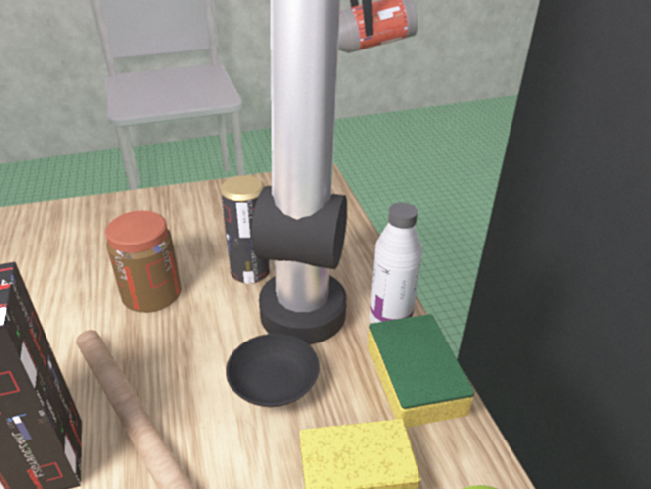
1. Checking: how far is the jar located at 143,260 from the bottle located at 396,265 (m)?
Approximately 0.280 metres.
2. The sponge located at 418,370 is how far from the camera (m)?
The depth is 0.562 metres.
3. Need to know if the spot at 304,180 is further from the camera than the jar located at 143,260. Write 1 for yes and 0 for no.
0
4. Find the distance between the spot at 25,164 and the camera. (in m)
Maybe 2.485 metres.
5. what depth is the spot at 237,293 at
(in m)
The spot at 237,293 sits about 0.708 metres away.
